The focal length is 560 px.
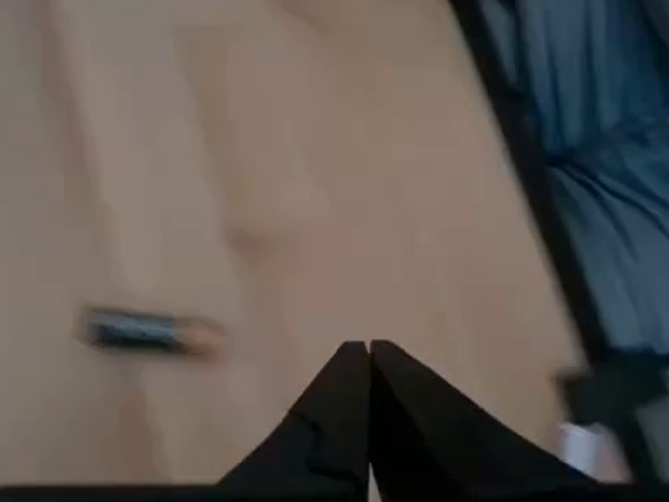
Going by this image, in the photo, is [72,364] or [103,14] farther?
[103,14]

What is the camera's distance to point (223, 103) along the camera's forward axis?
0.25 metres

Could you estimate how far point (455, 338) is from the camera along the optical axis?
24.9cm

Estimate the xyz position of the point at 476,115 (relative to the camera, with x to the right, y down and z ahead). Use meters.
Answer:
(0.072, -0.069, 0.288)

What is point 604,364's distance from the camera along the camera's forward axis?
261 mm

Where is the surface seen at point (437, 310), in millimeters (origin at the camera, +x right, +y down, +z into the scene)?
(46, 27, 250)

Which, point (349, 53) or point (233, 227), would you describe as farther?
point (349, 53)

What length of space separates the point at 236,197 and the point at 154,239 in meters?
0.04

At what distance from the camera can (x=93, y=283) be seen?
20.8 centimetres

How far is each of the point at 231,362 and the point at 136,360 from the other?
0.119 feet

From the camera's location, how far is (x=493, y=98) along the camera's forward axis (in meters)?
0.29

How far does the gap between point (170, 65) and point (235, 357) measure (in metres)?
0.13

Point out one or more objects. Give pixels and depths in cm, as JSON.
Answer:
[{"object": "battery", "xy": [146, 331], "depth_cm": 19.9}]

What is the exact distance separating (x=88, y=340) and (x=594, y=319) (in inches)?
9.12

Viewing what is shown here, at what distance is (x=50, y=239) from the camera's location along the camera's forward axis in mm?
208

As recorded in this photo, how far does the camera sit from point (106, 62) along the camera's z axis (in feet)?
0.77

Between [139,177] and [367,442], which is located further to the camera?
[139,177]

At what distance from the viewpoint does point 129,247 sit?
0.708 feet
